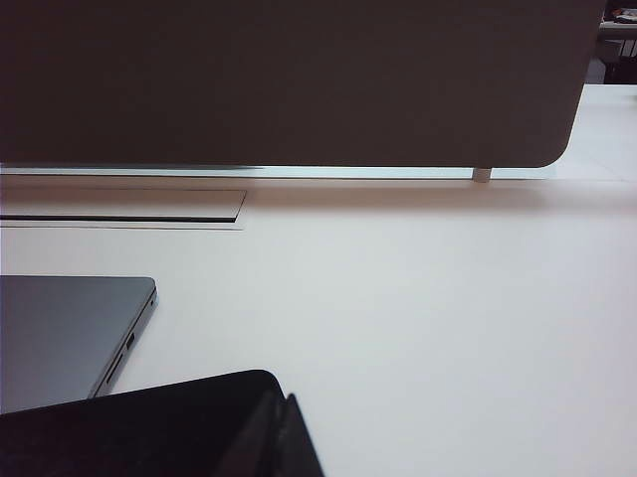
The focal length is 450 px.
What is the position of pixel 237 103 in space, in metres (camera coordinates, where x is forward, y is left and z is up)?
(0.567, 0.109, 0.167)

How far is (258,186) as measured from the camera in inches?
24.03

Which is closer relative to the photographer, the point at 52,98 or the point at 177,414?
the point at 177,414

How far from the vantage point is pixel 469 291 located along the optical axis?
1.315ft

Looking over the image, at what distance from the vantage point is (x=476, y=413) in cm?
28.6

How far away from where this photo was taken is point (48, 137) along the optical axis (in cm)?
59.5

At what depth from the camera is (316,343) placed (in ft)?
1.117

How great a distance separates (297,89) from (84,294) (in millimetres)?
339

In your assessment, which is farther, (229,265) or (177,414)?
(229,265)

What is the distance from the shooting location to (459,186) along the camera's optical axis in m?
0.615

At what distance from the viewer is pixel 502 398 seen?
296 millimetres

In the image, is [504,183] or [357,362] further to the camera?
[504,183]

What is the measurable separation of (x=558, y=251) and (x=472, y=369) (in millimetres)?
214

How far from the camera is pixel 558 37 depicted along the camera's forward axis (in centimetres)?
52.3

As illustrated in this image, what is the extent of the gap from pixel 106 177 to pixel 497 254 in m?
0.516

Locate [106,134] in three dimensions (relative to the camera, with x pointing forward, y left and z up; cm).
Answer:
(59.1, 28.2, 13.3)

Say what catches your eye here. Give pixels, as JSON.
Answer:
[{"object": "slotted cable hatch", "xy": [119, 207]}]

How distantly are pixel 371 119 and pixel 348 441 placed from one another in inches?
16.29
